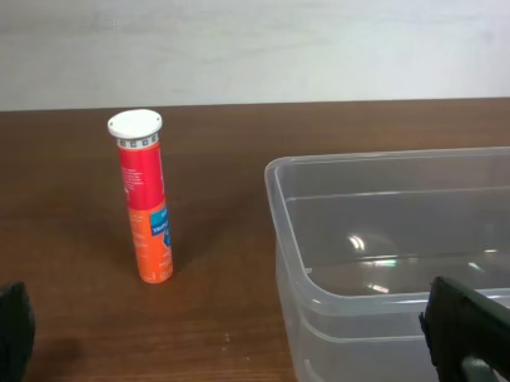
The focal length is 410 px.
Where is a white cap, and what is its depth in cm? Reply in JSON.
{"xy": [133, 124], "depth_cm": 26.3}
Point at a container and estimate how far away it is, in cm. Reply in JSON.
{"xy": [397, 218], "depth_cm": 32.3}
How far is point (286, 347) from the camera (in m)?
0.276
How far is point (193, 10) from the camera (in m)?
0.566
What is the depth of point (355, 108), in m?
0.623
